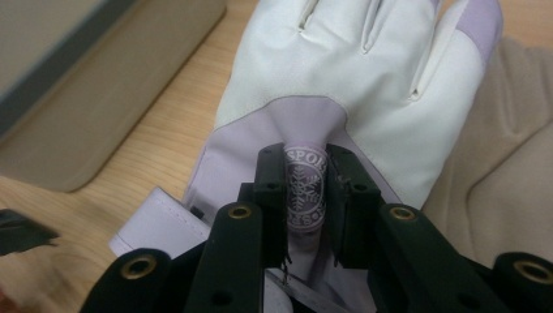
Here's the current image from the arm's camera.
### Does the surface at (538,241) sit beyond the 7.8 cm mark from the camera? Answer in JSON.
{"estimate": true}

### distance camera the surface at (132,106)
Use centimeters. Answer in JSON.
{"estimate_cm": 23.6}

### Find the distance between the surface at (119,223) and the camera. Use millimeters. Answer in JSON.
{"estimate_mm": 205}

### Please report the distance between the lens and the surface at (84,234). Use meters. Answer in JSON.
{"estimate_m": 0.208}

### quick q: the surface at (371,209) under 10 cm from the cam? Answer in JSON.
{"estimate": true}

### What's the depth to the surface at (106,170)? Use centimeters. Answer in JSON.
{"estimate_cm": 23.2}

